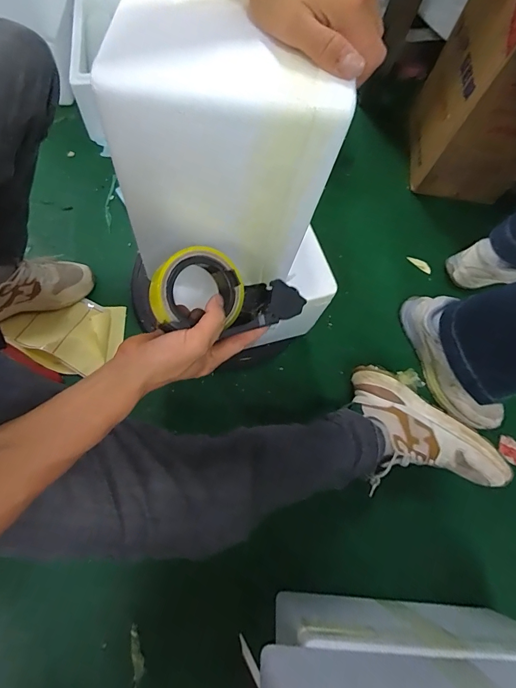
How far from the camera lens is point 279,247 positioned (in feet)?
1.504

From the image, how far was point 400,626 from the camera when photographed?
56.0cm

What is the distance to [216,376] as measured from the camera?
779 millimetres

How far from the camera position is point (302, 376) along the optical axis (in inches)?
31.34

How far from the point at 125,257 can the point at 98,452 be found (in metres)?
0.549

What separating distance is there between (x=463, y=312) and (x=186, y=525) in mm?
539

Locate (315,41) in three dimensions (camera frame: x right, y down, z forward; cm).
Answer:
(4.2, -22.5, 26.3)

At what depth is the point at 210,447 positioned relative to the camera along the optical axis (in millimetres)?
505

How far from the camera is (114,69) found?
0.846 ft

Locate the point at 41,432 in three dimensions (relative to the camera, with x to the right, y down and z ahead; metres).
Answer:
(-0.187, 0.073, 0.319)

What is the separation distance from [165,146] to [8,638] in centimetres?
76.6

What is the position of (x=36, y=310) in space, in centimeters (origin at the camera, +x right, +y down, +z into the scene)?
(-47.2, -7.3, 75.5)

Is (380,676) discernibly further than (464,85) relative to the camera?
No

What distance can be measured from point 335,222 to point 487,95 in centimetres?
36.9

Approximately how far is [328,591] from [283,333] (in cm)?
42.4

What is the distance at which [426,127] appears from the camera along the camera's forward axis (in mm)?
908

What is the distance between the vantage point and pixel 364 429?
2.219 ft

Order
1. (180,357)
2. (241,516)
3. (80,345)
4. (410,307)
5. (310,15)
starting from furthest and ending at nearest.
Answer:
(410,307) → (80,345) → (241,516) → (180,357) → (310,15)

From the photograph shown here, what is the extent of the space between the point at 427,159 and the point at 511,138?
16.6 cm

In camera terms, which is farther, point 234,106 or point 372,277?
point 372,277

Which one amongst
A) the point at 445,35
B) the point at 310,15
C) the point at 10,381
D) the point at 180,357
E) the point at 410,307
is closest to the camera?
the point at 310,15

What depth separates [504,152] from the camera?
2.761 ft

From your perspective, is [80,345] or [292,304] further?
[80,345]
